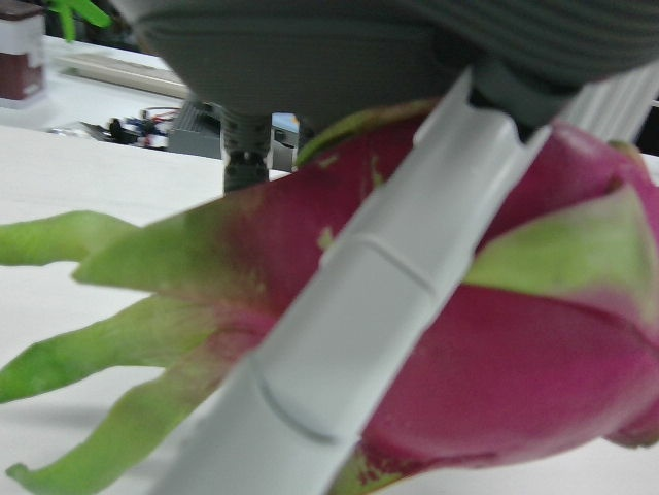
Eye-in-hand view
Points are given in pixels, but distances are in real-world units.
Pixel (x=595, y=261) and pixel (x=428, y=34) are 5 cm apart.
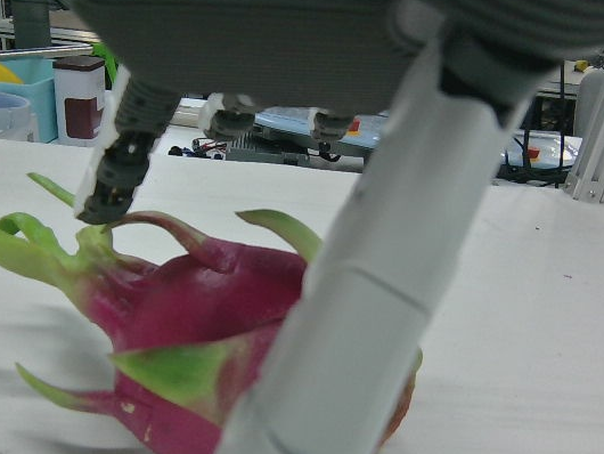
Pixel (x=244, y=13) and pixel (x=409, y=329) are 5 cm apart.
